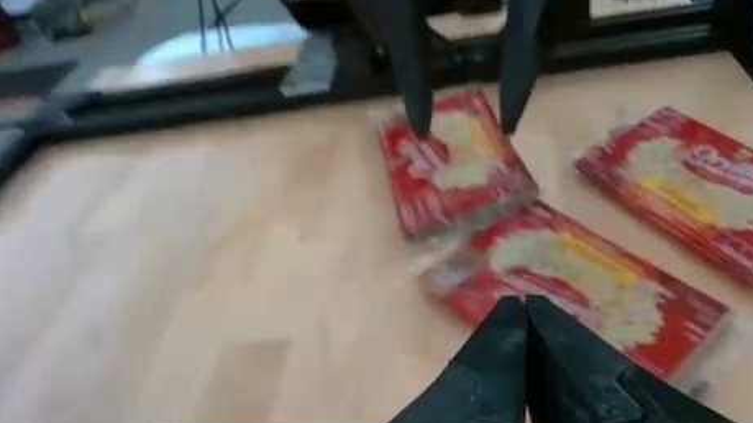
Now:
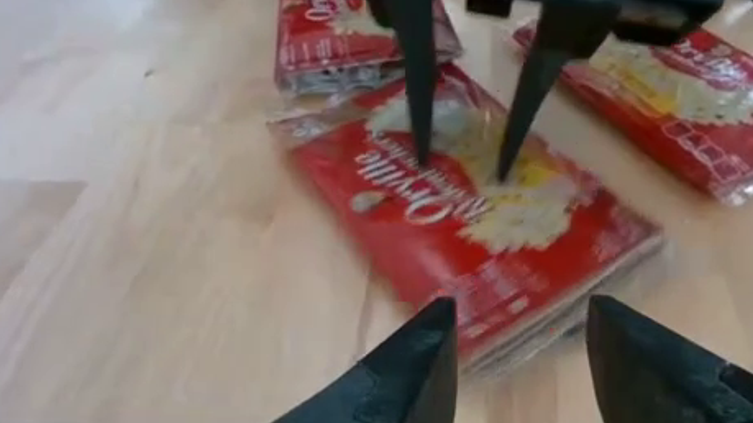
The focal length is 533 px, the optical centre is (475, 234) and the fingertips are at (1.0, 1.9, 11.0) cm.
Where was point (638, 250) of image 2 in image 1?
[716, 330]
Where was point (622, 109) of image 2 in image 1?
[674, 224]
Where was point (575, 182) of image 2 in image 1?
[656, 282]
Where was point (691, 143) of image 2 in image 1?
[733, 249]
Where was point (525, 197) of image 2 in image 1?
[626, 302]
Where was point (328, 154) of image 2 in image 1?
[469, 293]
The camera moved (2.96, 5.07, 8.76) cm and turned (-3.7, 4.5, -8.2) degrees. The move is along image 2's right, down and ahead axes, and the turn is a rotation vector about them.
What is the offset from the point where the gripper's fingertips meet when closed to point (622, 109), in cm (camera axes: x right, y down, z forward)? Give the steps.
In image 1: (674, 224)
Lens distortion: small
Corrected for the turn = (674, 224) rotated by (3.7, -4.5, 8.2) degrees = (630, 215)
Shift in y = 215 - 109 = 106 px
Pixels from centre = 215 - 234 = -19 px
Depth = (focal length · move down - pixels from centre · move ahead) / shift = (533 · 5.07 - (-19) · 8.76) / 106 = (2702.31 - (-166.44)) / 106 = 2868.75 / 106 = 27.1 cm
Right of the camera = (x - centre x) · depth / focal length = (622 - 475) · 27.1 / 533 = 7.5 cm
Down from the camera = (y - centre y) · depth / focal length = (109 - 234) · 27.1 / 533 = -6.4 cm
Offset = (right, down, depth) - fingertips = (7.5, -6.4, 27.1) - (1.0, 1.9, 11.0) = (6.5, -8.3, 16.1) cm
Between the fingers? no
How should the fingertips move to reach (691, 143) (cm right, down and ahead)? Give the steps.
In image 1: (733, 249)
Lens distortion: small
Corrected for the turn = (733, 249) rotated by (3.7, -4.5, 8.2) degrees = (681, 247)
Shift in y = 247 - 143 = 104 px
Pixels from centre = 247 - 234 = 13 px
Depth = (focal length · move down - pixels from centre · move ahead) / shift = (533 · 5.07 - 13 · 8.76) / 104 = (2702.31 - 113.88) / 104 = 2588.43 / 104 = 24.9 cm
Right of the camera = (x - centre x) · depth / focal length = (691 - 475) · 24.9 / 533 = 10.1 cm
Down from the camera = (y - centre y) · depth / focal length = (143 - 234) · 24.9 / 533 = -4.3 cm
Offset = (right, down, depth) - fingertips = (10.1, -4.3, 24.9) - (1.0, 1.9, 11.0) = (9.1, -6.2, 13.9) cm
Between the fingers? no
